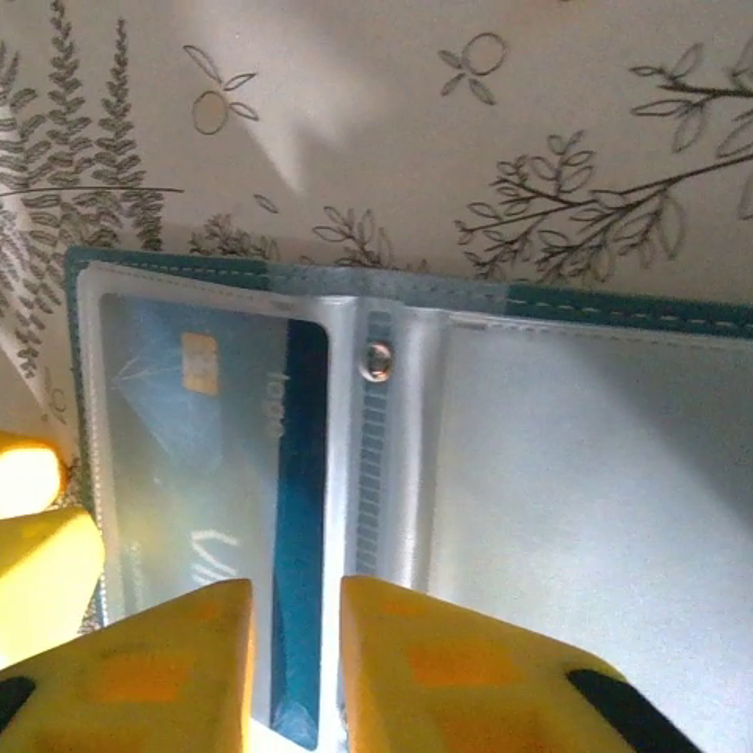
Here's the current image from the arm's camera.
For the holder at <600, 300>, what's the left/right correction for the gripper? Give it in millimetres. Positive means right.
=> 42
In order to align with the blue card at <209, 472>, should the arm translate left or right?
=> left
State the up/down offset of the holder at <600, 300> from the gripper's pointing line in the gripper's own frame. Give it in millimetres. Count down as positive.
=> -46
